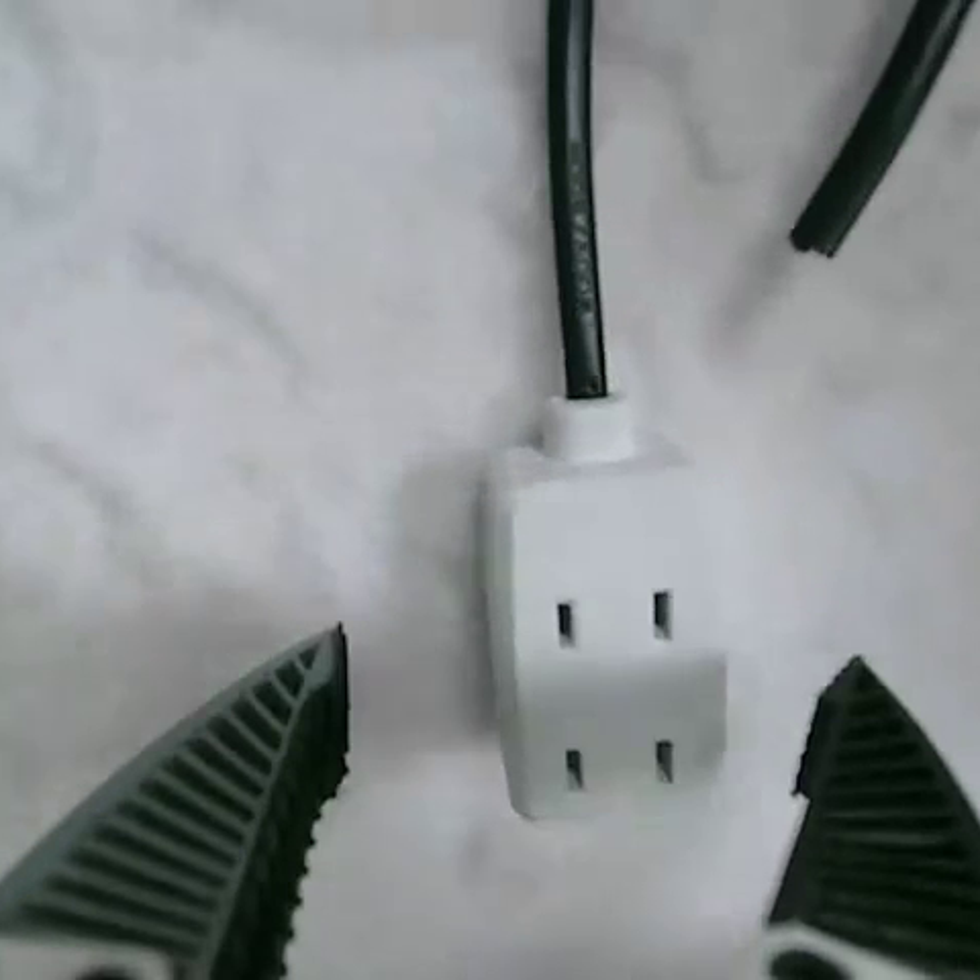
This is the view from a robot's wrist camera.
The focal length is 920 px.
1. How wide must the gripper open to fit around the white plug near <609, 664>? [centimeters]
approx. 2.8cm
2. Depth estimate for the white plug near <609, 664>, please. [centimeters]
approx. 12.0cm
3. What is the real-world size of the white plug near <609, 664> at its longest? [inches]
approx. 2.0in
